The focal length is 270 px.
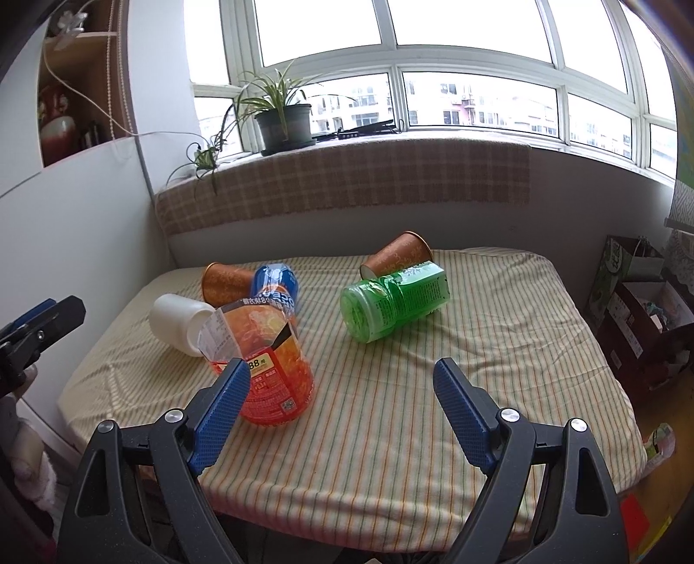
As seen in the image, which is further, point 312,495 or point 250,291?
point 250,291

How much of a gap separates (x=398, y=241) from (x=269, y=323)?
21.9cm

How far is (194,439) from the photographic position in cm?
6.1

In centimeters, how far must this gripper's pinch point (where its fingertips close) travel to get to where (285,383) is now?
9.6

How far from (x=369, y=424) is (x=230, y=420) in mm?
162

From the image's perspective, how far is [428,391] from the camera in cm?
23.0

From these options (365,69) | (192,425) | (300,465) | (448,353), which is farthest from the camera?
(365,69)

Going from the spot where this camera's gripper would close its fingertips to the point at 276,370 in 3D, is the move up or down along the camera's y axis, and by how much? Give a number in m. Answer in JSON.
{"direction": "down", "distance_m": 0.026}

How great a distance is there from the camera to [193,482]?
4.4 centimetres

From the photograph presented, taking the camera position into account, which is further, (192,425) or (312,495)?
(312,495)

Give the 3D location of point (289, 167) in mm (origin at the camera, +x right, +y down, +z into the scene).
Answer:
(-107, -252, 505)

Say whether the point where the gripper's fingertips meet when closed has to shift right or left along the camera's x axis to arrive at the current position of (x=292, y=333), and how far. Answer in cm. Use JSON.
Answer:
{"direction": "left", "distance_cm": 4.1}

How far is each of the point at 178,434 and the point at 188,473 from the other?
18mm

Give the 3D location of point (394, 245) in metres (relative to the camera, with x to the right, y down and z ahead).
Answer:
(0.069, -0.058, 0.349)

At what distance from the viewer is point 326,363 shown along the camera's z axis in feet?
0.918

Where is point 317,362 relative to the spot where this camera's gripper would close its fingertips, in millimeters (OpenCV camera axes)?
(-27, 44, 154)

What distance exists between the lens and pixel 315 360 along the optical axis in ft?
0.939

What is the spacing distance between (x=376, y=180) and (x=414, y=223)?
0.118 m

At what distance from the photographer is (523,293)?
1.012 ft

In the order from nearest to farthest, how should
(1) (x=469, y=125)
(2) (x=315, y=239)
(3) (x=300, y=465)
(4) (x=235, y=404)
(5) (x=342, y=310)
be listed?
(4) (x=235, y=404) < (3) (x=300, y=465) < (5) (x=342, y=310) < (2) (x=315, y=239) < (1) (x=469, y=125)

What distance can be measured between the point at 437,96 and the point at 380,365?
1248 mm

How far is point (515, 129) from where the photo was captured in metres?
0.928

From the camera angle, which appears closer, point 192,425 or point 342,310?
point 192,425

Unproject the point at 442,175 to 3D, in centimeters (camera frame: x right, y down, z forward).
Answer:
(19.5, -22.0, 46.2)

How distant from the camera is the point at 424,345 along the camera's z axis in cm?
27.8

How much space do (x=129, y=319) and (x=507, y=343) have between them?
0.646 m

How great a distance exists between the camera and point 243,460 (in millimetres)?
190
